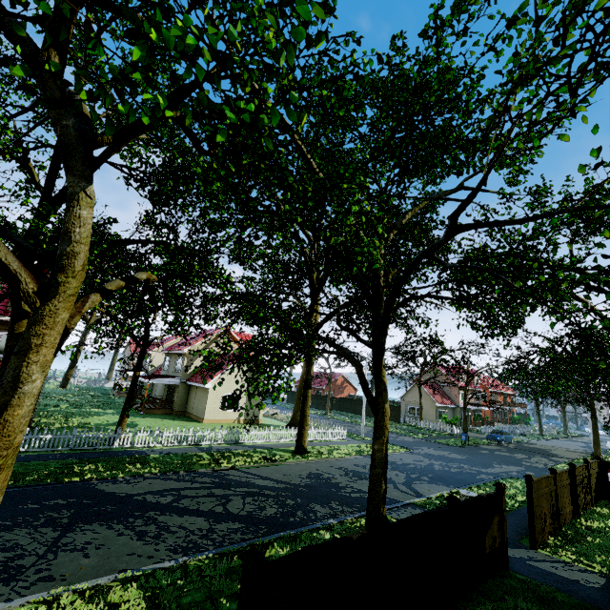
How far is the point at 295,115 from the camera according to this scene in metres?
2.62

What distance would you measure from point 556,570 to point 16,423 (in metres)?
13.8

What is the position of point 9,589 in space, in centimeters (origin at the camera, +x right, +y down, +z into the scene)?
(-611, 587, 630)

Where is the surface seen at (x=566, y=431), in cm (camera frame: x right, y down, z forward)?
(4855, 2343, 5659)

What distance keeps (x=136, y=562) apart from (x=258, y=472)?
28.2ft

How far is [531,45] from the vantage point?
14.3ft

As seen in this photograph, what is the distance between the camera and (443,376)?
4997 centimetres

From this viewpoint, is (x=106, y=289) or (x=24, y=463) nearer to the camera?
(x=106, y=289)

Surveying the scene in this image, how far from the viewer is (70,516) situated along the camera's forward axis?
9.41 metres

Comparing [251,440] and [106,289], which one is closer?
[106,289]

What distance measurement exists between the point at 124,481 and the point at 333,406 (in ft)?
143

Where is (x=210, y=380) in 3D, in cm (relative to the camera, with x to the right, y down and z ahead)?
(-860, 687, 2767)

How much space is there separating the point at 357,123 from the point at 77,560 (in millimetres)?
12504

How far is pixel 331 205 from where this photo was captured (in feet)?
29.4

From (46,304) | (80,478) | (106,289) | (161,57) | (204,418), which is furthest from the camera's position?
(204,418)

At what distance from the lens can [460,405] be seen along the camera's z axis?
47.1m

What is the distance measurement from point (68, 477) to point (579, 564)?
1802cm

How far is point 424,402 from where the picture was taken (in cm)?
4631

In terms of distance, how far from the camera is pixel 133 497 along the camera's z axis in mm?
11234

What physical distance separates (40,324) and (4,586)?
19.8 feet

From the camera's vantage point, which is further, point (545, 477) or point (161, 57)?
point (161, 57)

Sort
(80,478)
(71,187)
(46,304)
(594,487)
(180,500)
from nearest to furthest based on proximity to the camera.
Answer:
(46,304) → (71,187) → (180,500) → (80,478) → (594,487)

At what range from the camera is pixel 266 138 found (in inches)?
119
